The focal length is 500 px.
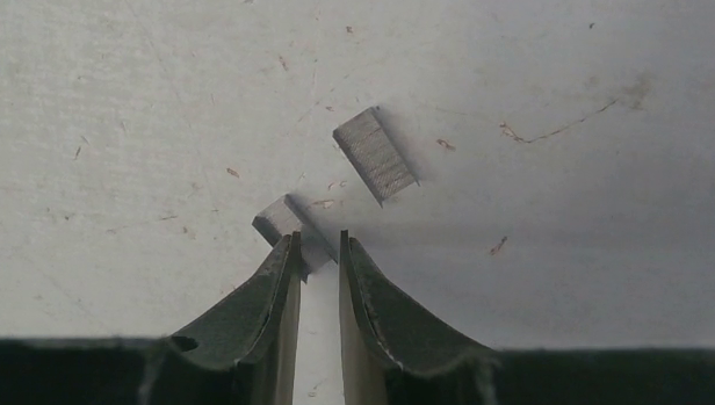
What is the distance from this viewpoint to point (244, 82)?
137 mm

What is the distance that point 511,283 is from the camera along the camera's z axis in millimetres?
164

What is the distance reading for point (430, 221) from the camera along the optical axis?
0.15 metres

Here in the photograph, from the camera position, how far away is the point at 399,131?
14.4 cm

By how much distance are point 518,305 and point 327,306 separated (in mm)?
62

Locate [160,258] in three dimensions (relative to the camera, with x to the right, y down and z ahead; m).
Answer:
(-0.064, 0.018, 0.158)

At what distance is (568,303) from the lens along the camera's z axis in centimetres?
16.7

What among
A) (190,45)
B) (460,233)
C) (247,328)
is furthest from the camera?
(460,233)

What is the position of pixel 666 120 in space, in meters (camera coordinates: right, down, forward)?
(0.086, -0.023, 0.144)

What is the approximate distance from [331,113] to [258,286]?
0.06m

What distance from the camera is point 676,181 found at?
152mm

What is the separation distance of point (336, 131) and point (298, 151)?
0.50 inches

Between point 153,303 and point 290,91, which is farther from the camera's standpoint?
point 153,303

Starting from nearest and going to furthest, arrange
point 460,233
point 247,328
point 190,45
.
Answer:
1. point 247,328
2. point 190,45
3. point 460,233

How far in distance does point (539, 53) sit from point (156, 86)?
0.10m

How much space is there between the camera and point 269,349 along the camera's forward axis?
0.07m

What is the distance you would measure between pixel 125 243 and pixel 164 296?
0.02 metres

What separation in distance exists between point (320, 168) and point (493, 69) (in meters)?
0.06

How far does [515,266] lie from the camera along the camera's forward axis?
162 mm

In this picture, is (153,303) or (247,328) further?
(153,303)

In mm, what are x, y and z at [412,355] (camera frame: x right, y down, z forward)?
(7, 21, 69)

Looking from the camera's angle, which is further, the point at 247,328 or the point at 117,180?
the point at 117,180

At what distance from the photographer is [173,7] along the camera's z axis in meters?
0.13
